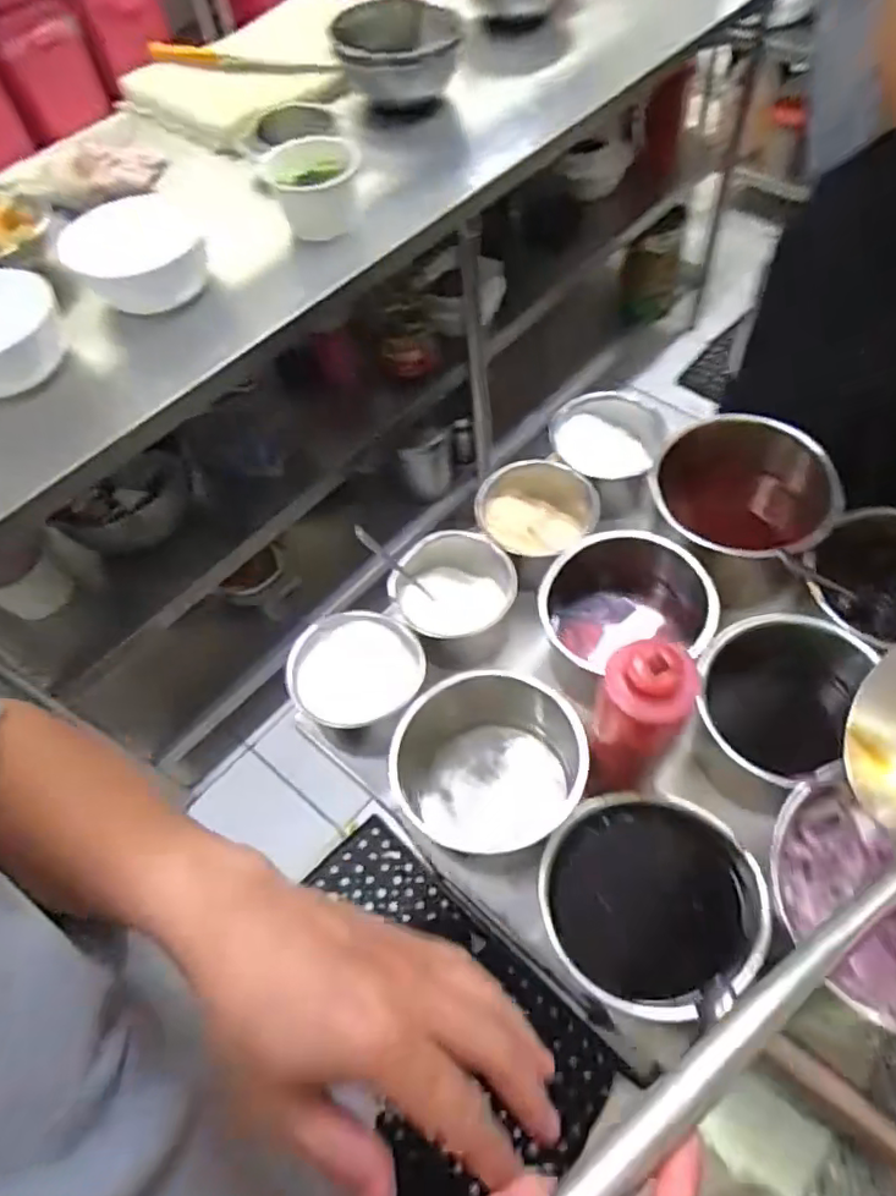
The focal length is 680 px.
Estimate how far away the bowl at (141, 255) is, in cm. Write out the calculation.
Opposite edges: (55, 253), (207, 254)
Actual size ≈ 19.7 cm
Size in pixels = √((207 − 55)² + (254 − 253)²) = 152 px
Distance = focal length × actual size / size in pixels = 680 × 19.7 / 152 = 88.1 cm
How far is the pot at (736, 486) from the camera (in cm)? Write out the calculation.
Opposite edges: (651, 488), (842, 488)
Actual size ≈ 19.0 cm
Size in pixels = 842 − 651 = 191 px
Distance = focal length × actual size / size in pixels = 680 × 19.0 / 191 = 67.6 cm
